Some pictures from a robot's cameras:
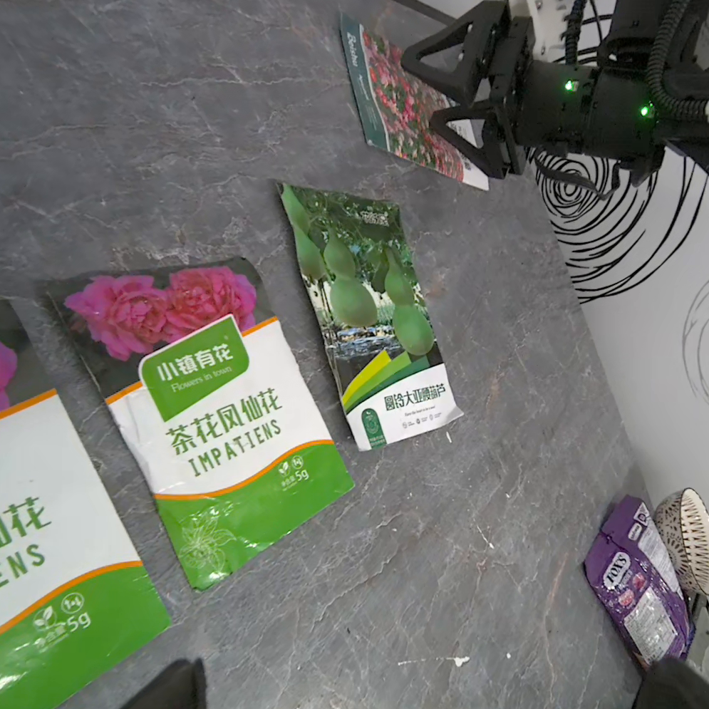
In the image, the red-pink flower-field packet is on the left.
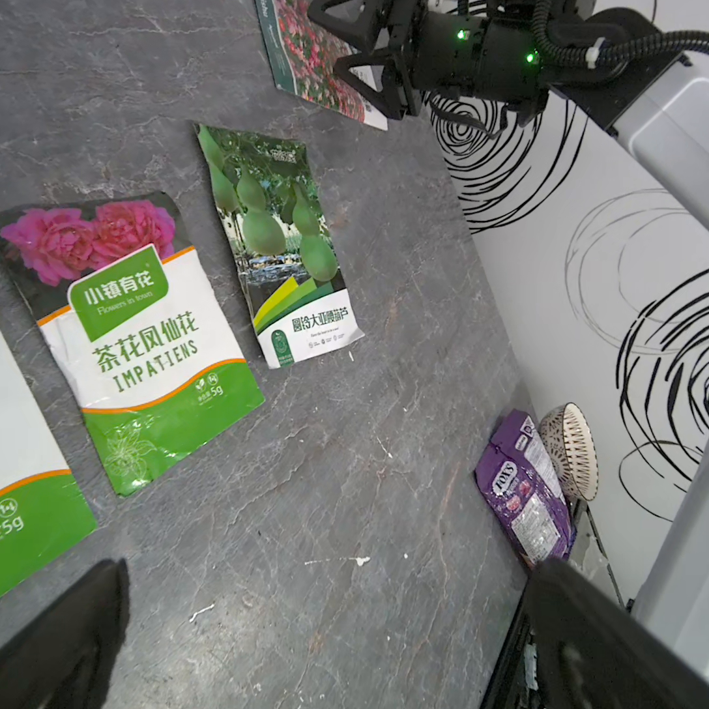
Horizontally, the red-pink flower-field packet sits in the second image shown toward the left.
